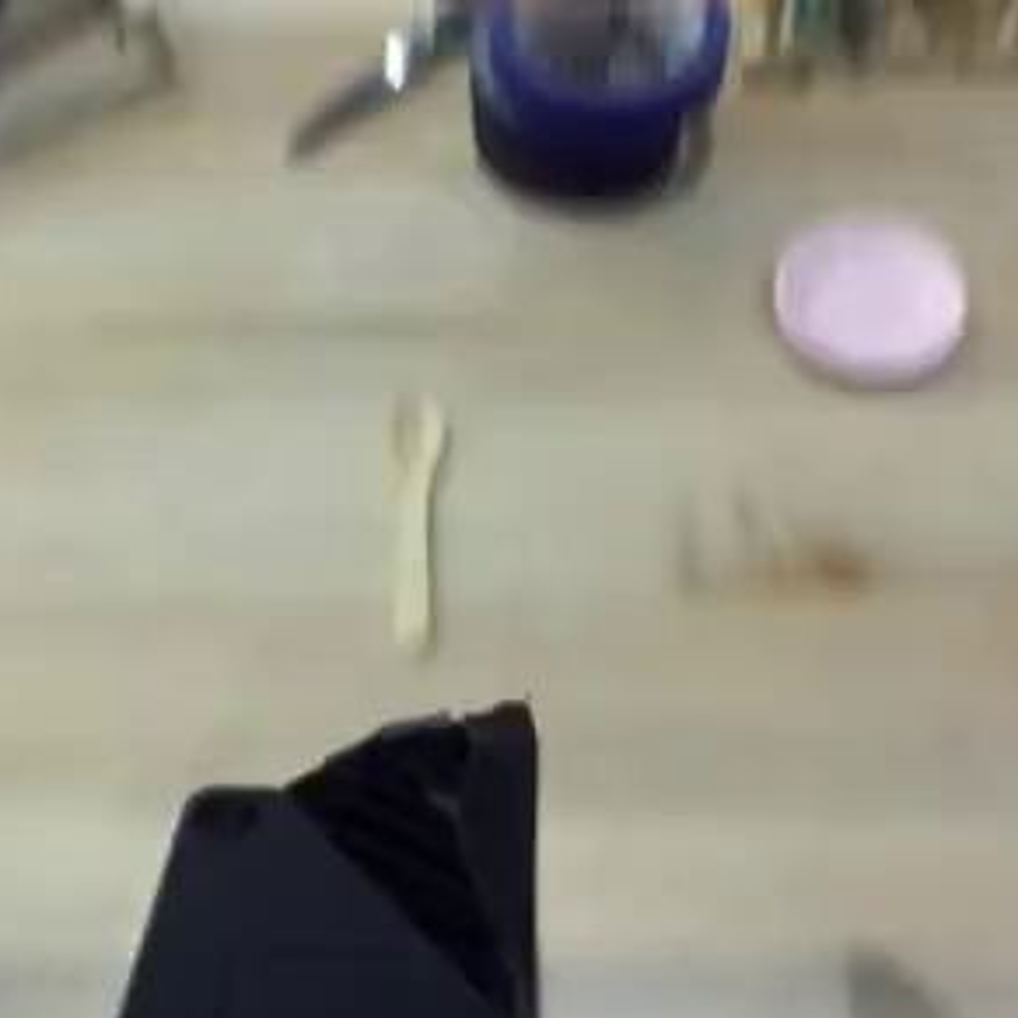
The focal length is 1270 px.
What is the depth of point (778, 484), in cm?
50.3
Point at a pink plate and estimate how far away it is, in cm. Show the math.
Location: (872, 292)
Edges: (774, 302), (963, 302)
Size in the image = 963 − 774 = 189 px
True size ≈ 7.8 cm
Depth = focal length × true size / size in the image = 1270 × 7.8 / 189 = 52.4 cm
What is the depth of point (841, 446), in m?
0.510
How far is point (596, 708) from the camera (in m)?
0.464
